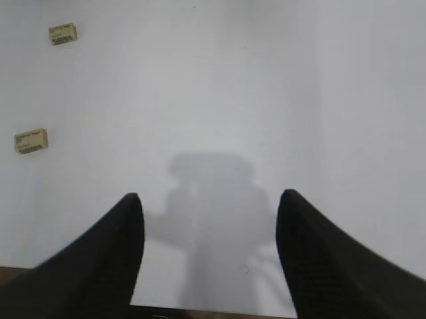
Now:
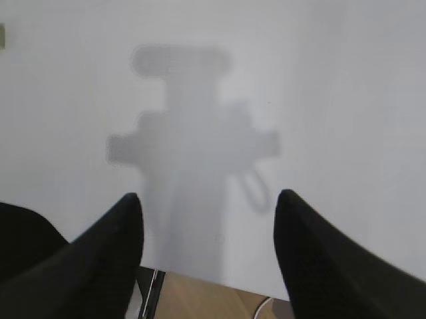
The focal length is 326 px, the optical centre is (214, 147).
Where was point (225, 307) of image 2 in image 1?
out of view
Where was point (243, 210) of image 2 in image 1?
[261, 239]
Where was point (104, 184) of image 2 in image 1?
hidden
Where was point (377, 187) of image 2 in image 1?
[378, 194]
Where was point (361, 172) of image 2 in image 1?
[359, 184]
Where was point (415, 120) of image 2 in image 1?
[394, 131]
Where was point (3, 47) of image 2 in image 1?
[47, 146]
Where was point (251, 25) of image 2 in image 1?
[235, 89]
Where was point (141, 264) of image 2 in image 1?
[178, 308]
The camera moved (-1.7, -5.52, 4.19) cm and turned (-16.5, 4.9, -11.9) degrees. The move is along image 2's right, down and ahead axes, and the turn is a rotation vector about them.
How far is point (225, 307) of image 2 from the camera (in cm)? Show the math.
In image 1: out of view, so can't triangulate
Estimated depth ≈ 91.7 cm
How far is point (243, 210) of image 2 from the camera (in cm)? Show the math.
In image 1: (261, 239)
Lens distortion: small
With the camera's turn undone = (261, 239) rotated by (16.5, -4.9, 11.9) degrees = (222, 148)
Disparity in y = 148 - 210 = -62 px
Pixels from centre = 148 - 147 = 1 px
Depth = (focal length × move down - pixels from centre × move ahead) / disparity = (326 × (-5.52) - 1 × 4.19) / (-62) = (-1799.52 - 4.19) / (-62) = -1803.71 / (-62) = 29.1 cm
